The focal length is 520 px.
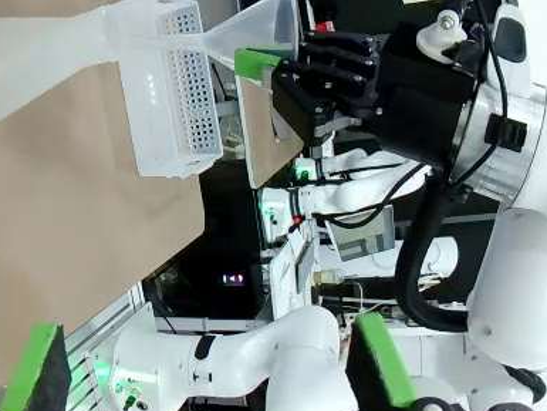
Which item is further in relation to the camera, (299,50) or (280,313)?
(280,313)

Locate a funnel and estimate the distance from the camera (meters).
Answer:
[247, 24], 0.392 meters

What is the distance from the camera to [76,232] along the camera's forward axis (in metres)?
0.589

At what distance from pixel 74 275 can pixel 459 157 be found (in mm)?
456

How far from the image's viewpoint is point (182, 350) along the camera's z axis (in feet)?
2.786

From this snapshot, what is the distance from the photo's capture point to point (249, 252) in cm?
194.5

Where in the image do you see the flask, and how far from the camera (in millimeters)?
[19,68], 381 millimeters

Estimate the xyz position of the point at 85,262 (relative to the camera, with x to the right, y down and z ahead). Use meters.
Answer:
(-0.229, 0.071, 0.602)

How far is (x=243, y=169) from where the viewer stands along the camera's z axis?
1.956 metres

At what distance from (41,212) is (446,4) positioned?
0.453m

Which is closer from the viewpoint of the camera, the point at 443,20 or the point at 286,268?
the point at 443,20

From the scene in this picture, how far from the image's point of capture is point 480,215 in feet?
15.154

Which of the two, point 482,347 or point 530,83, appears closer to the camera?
point 530,83

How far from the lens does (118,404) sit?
829 millimetres

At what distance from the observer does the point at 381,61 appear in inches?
12.53

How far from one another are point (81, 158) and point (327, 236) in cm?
230.3

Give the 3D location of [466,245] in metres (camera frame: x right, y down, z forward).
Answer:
(1.867, 0.385, 4.725)

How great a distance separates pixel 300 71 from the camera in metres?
0.356

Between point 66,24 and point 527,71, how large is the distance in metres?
0.345
